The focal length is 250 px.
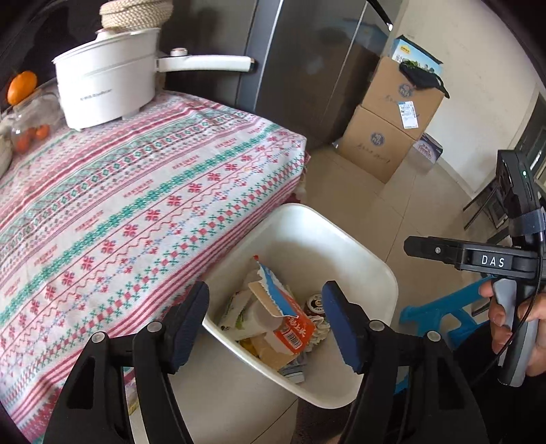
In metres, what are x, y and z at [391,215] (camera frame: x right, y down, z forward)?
(0.575, -0.070, 0.849)

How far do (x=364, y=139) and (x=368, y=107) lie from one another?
17.4 cm

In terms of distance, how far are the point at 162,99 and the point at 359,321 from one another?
0.509 m

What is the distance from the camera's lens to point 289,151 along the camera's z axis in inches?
11.39

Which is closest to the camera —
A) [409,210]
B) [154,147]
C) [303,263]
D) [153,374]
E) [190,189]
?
[153,374]

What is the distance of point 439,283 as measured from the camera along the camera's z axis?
67.7cm

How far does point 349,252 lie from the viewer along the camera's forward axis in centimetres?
31.2

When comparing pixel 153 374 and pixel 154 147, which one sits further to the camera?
pixel 154 147

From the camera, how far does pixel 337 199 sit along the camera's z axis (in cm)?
79.8

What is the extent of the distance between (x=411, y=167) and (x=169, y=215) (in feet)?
5.801

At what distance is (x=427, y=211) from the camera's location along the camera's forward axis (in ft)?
3.268

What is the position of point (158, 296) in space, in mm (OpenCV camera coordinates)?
(-87, 53, 148)

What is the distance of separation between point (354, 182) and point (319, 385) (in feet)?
2.884

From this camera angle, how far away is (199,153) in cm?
26.5

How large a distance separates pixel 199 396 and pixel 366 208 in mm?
872

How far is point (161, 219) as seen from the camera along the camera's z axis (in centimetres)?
19.3

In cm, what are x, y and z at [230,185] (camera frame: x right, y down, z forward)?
(-4.2, -5.2, 23.4)

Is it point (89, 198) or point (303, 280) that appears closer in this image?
point (89, 198)

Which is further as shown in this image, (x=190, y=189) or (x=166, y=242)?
(x=190, y=189)

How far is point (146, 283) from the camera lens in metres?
0.151

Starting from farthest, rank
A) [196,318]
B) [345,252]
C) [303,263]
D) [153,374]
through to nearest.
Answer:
[303,263] > [345,252] > [196,318] > [153,374]

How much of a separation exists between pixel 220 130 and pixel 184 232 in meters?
0.202

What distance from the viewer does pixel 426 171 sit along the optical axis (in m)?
1.457
